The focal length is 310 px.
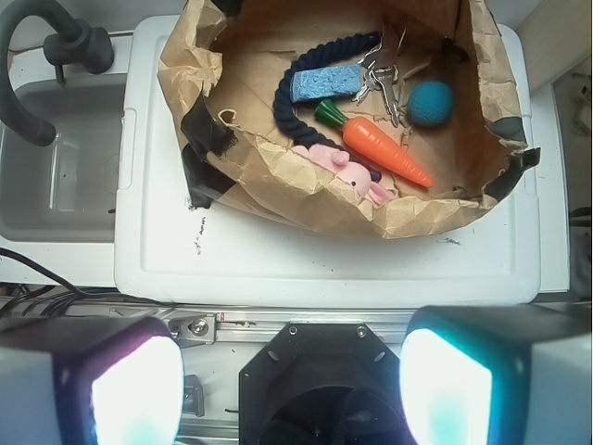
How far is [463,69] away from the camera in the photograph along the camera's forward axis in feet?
0.87

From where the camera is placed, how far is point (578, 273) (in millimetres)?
283

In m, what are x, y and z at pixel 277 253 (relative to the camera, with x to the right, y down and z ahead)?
(-0.004, 0.025, 0.291)

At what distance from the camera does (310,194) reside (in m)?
0.18

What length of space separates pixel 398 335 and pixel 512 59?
0.31 metres

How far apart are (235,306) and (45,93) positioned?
0.32 meters

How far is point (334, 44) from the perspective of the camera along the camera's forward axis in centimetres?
29.0

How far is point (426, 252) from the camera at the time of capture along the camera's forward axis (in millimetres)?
288

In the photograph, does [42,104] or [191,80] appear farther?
[42,104]

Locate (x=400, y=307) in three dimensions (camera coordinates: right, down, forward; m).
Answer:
(0.112, 0.076, 0.286)

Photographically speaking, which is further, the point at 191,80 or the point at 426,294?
the point at 426,294

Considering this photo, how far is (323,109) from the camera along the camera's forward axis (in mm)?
282

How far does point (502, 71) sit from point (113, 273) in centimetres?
36.6

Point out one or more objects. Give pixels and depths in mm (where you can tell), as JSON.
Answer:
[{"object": "teal ball", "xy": [431, 103], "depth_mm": 265}, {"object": "dark navy rope", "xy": [283, 106]}, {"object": "blue sponge", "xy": [325, 83], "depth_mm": 274}, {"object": "orange carrot", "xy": [385, 154], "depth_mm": 274}, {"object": "pink bunny", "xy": [350, 173]}, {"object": "crumpled brown paper basin", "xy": [278, 177], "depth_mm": 178}]

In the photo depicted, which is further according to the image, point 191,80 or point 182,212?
point 182,212

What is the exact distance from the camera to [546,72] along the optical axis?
0.866ft

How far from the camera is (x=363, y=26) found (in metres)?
0.29

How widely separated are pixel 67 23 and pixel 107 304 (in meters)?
0.28
